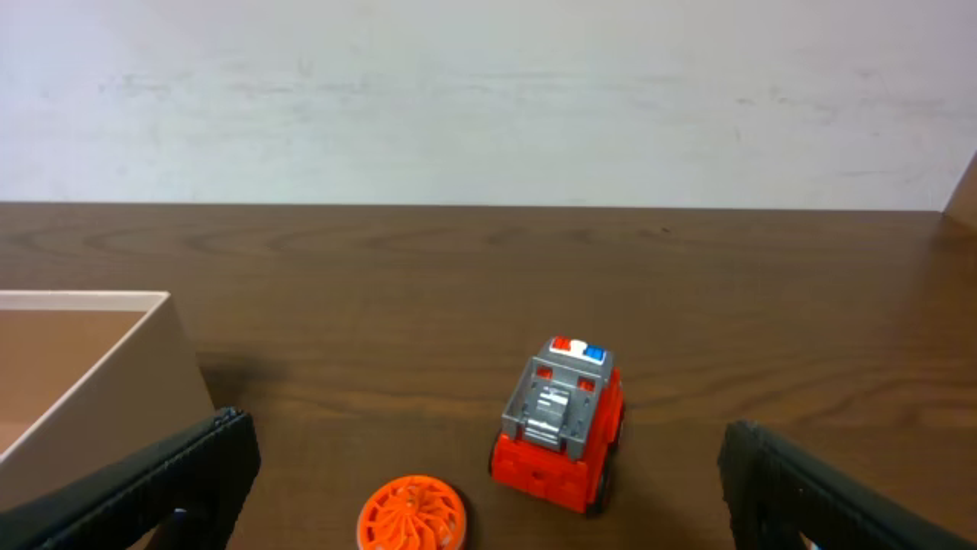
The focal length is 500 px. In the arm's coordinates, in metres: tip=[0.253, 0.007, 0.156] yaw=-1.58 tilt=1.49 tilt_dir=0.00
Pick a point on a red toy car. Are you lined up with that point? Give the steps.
Red toy car: pixel (554, 445)
Spot straight below the gripper: below the picture
Offset right in the picture ≈ 0.026 m
Offset up in the picture ≈ 0.095 m
Picture right, in the arm's axes = (cos(yaw), sin(yaw)) = (cos(-1.58), sin(-1.58)) = (-0.009, -1.000)
Picture up, in the arm's axes = (-sin(yaw), cos(yaw)) = (1.000, -0.009)
Move = offset right × picture right + offset up × picture up = 0.026 × (-0.009, -1.000) + 0.095 × (1.000, -0.009) = (0.095, -0.027) m
Target = tip + move = (0.253, 0.007) + (0.095, -0.027) = (0.348, -0.020) m
Distance to move = √(0.095² + (-0.027)²) = 0.099 m
Lined up (within 0.02 m)? 0.099 ≥ 0.02, so no
